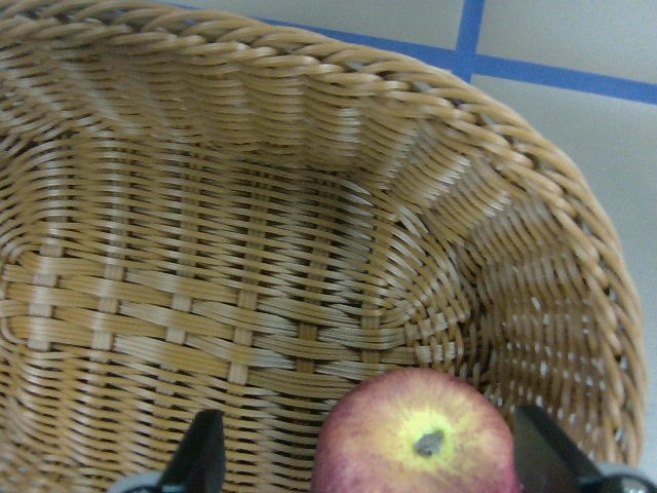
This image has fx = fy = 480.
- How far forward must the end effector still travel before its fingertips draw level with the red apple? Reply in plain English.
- 1.6 centimeters along the approach axis.
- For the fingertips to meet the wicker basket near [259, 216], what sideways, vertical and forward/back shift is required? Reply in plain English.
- Go 4.6 centimeters to the left, 6.4 centimeters up and 7.5 centimeters forward.
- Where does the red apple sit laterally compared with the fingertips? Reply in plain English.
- Maybe 1.9 centimeters to the right.
